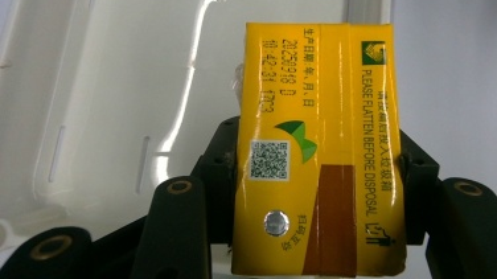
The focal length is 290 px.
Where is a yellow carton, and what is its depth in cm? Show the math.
Position in the image: (320, 222)
Edge pixels: (238, 150), (399, 150)
Size in pixels = 399 − 238 = 161 px
Physical size ≈ 4.3 cm
Depth = focal length × physical size / size in pixels = 290 × 4.3 / 161 = 7.7 cm
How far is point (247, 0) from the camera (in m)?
0.196
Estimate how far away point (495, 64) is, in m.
0.192
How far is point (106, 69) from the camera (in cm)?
18.8
